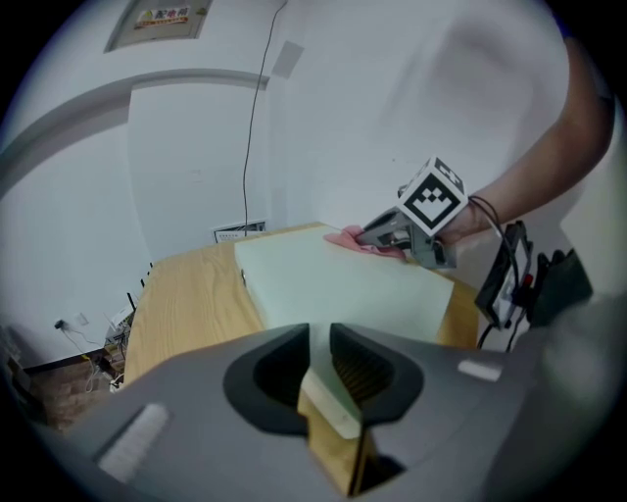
whether pixel (215, 329) is farther from the viewer than the cloth at (346, 239)
Write 1 for yes and 0 for no.
=> 0
Give an estimate of the distance between pixel (242, 141) and the cloth at (346, 239). Give it in cm.
=> Roughly 71.2 cm.
Estimate depth: pixel (182, 310). Give it in cm.
=> Looks like 18.6 cm.
Which lies at the greater depth: pixel (300, 189) or pixel (402, 371)?
=> I'd go with pixel (300, 189).
